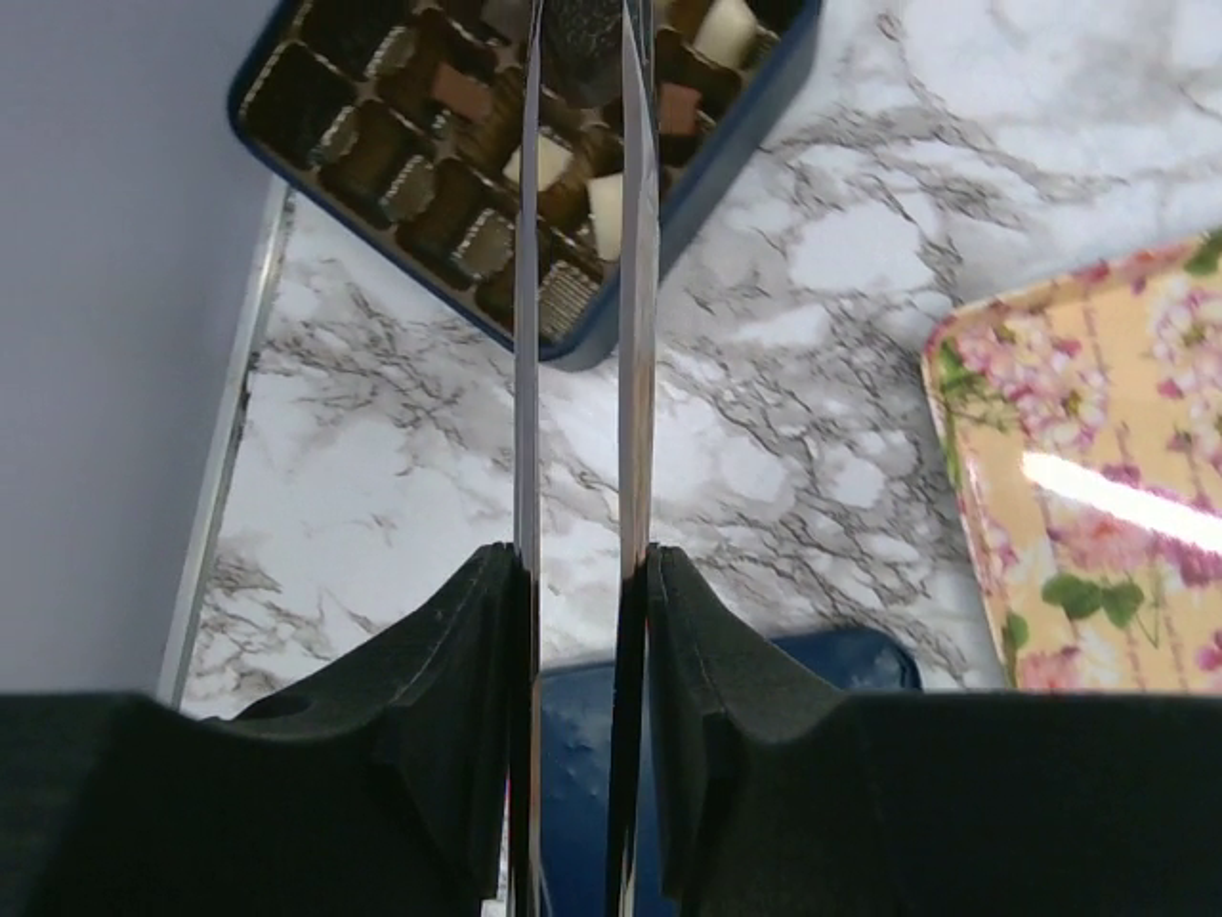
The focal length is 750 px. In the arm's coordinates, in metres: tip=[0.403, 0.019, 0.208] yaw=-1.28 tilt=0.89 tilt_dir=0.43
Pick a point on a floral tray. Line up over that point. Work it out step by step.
Floral tray: at (1075, 386)
Spot straight below the gripper: (671, 510)
Offset right in the image ≈ 0.166 m
Offset up in the image ≈ 0.052 m
Image right, in the arm's axes = (cos(yaw), sin(yaw)) = (cos(-1.28), sin(-1.28)) = (0.287, -0.958)
Image up, in the arm's axes = (-sin(yaw), cos(yaw)) = (0.958, 0.287)
Move = offset right × image right + offset up × image up = 0.166 × (0.287, -0.958) + 0.052 × (0.958, 0.287) = (0.097, -0.144) m
New position = tip + move = (0.403, 0.019) + (0.097, -0.144) = (0.500, -0.125) m
Distance to move = √(0.097² + (-0.144)²) = 0.174 m
Lined up already (within 0.02 m)? 0.174 ≥ 0.02, so no
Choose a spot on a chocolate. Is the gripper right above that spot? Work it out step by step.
Chocolate: at (455, 90)
Spot straight below the gripper: (671, 510)
Offset right in the image ≈ -0.085 m
Offset up in the image ≈ 0.175 m
Image right, in the arm's axes = (cos(yaw), sin(yaw)) = (cos(-1.28), sin(-1.28)) = (0.287, -0.958)
Image up, in the arm's axes = (-sin(yaw), cos(yaw)) = (0.958, 0.287)
Move = offset right × image right + offset up × image up = -0.085 × (0.287, -0.958) + 0.175 × (0.958, 0.287) = (0.143, 0.132) m
New position = tip + move = (0.403, 0.019) + (0.143, 0.132) = (0.546, 0.151) m
Distance to move = √(0.143² + 0.132²) = 0.195 m
Lined up (within 0.02 m)? 0.195 ≥ 0.02, so no
